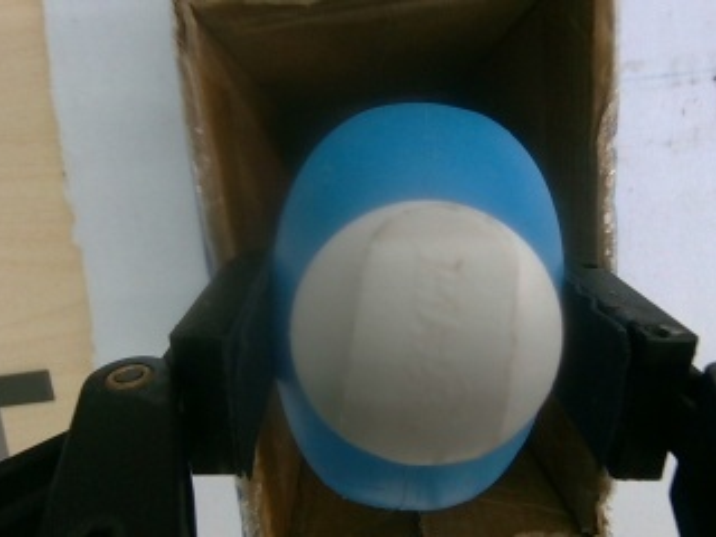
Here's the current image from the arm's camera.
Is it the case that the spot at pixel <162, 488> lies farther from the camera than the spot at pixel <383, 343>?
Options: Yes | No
No
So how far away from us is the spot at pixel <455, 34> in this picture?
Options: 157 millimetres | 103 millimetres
157 millimetres
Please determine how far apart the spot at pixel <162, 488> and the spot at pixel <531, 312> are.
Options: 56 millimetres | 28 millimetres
56 millimetres
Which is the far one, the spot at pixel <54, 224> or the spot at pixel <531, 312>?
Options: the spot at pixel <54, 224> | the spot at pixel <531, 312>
the spot at pixel <54, 224>
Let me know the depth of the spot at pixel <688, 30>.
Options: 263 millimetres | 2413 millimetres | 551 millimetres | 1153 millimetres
263 millimetres
